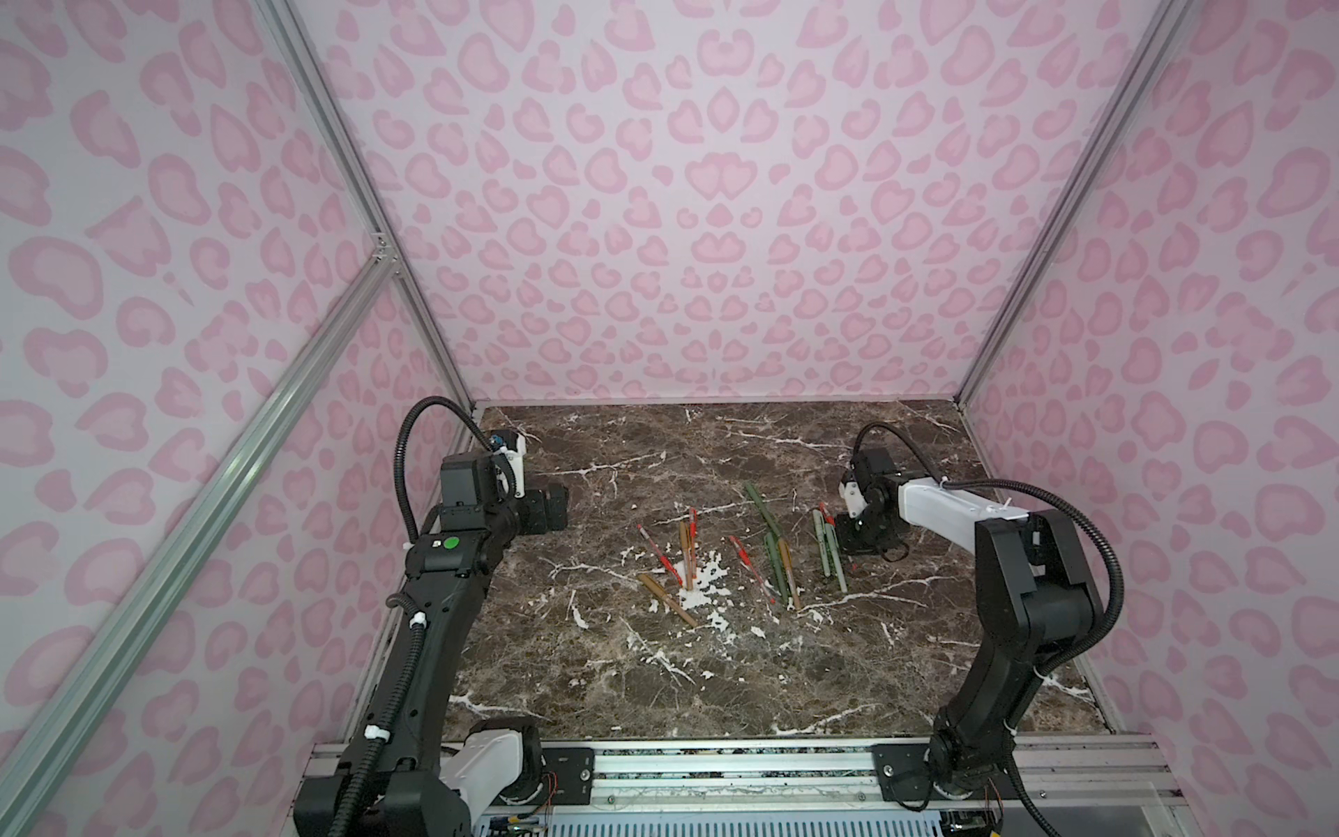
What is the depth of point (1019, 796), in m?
0.725
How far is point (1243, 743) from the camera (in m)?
0.650
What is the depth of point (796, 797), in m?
0.734
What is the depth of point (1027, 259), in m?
0.991
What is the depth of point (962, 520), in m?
0.587
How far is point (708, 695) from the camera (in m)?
0.823
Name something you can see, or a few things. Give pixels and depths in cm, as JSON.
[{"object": "gold pen", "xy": [655, 587], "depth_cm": 93.2}, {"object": "dark green pen short", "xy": [772, 547], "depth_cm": 97.4}, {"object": "gold pen", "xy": [685, 530], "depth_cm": 100.4}, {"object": "aluminium frame diagonal", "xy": [330, 331], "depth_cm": 78.7}, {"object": "dark green pen long", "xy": [747, 484], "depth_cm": 107.0}, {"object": "gold pen thin", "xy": [784, 544], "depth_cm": 98.6}]
